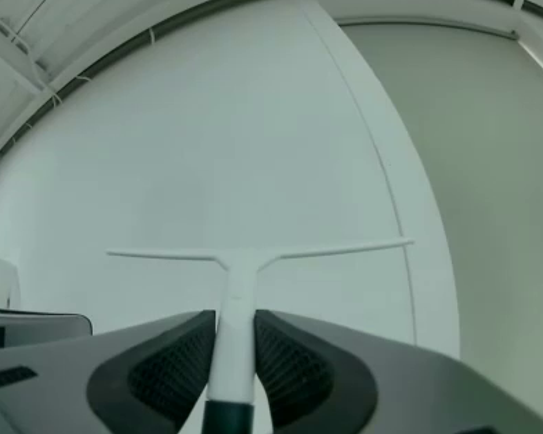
> Between the point at (373,274) and the point at (362,90), which is nearer the lens?
the point at (373,274)
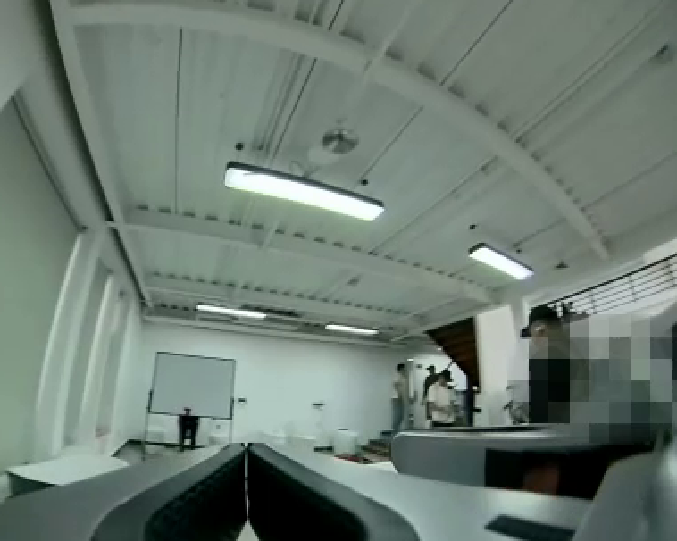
> Between the point at (272,286) and the whiteboard at (192,388), which is nearer the lens?
the whiteboard at (192,388)
